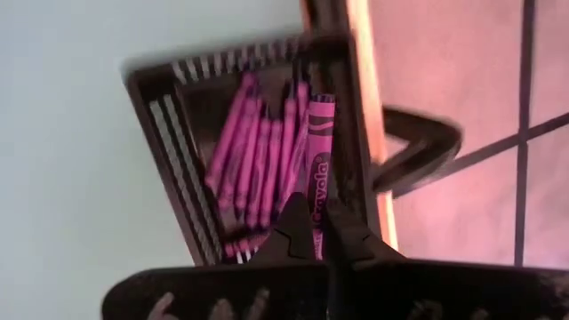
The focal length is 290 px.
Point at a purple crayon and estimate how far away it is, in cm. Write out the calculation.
Location: (216, 164)
Opposite edges: (210, 187), (247, 72)
Size in pixels = sqrt((247 - 210)^2 + (187 - 72)^2) = 121 px
Physical size ≈ 7.6 cm
Depth = focal length * physical size / size in pixels = 290 * 7.6 / 121 = 18.2 cm
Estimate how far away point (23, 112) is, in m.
0.157
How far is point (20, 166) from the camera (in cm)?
16.3
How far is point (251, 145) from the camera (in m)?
0.185
